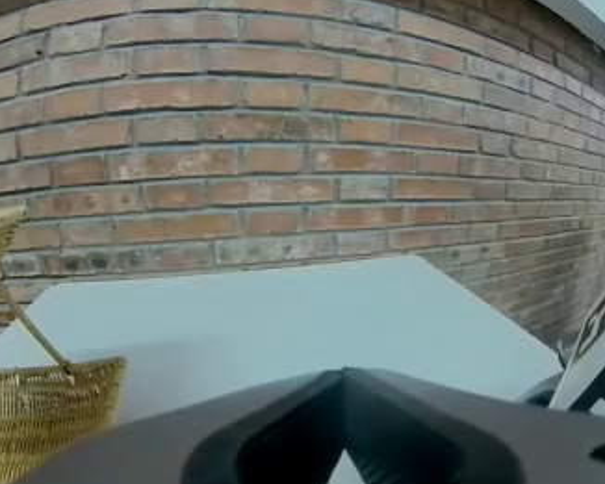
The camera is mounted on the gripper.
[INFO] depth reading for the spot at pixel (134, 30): 38 cm
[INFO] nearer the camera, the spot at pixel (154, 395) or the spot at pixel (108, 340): The spot at pixel (154, 395)
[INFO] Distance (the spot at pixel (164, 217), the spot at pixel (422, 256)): 57 cm
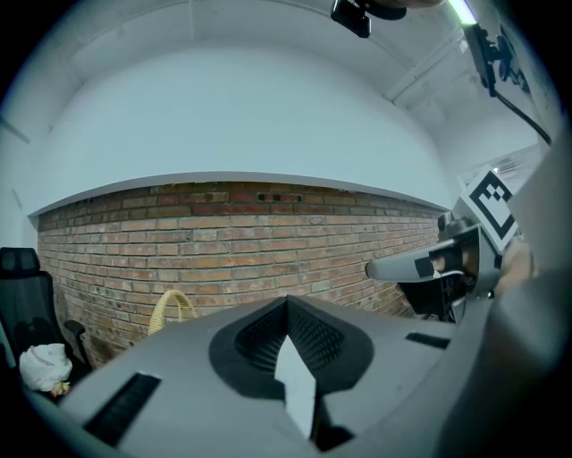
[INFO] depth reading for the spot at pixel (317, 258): 68 cm
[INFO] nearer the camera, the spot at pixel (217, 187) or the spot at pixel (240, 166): The spot at pixel (240, 166)
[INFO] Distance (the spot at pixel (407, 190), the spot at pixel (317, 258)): 90 cm
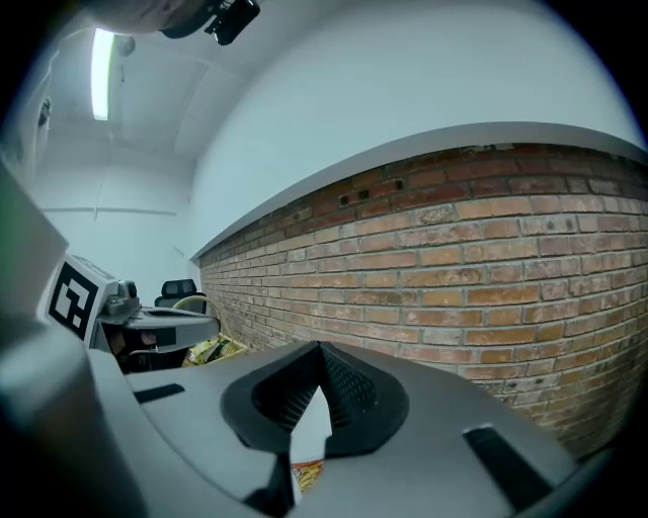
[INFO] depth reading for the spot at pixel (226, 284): 122 cm
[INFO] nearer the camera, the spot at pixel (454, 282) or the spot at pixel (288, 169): The spot at pixel (454, 282)
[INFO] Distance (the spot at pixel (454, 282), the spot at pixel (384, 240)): 24 cm
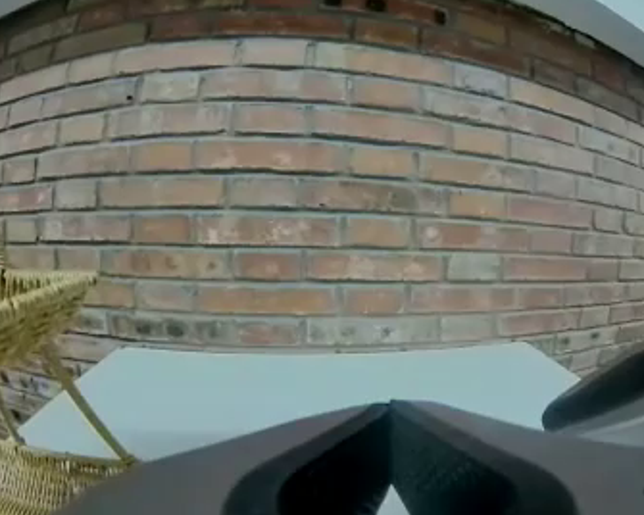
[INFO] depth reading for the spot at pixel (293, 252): 48 cm
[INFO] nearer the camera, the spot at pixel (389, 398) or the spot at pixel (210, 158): The spot at pixel (389, 398)
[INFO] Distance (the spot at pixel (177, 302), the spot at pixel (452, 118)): 58 cm
